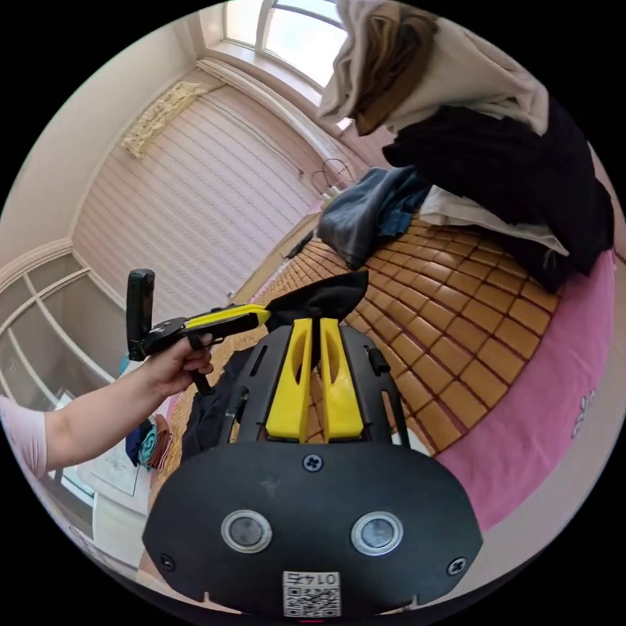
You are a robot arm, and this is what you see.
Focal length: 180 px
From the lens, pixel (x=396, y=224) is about 12.5 inches away.
